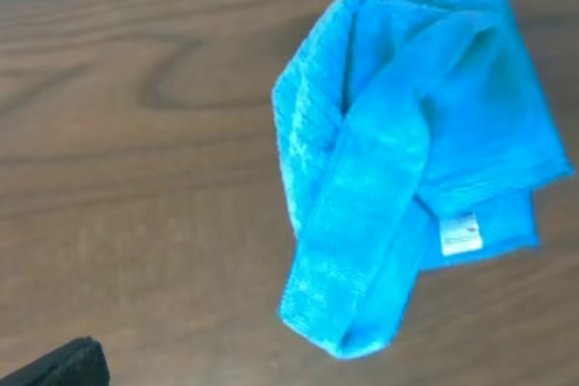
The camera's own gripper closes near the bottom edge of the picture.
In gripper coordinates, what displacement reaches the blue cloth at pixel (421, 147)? 31mm to the right / 22mm down / 177mm forward
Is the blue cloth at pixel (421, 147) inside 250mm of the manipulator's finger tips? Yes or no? yes
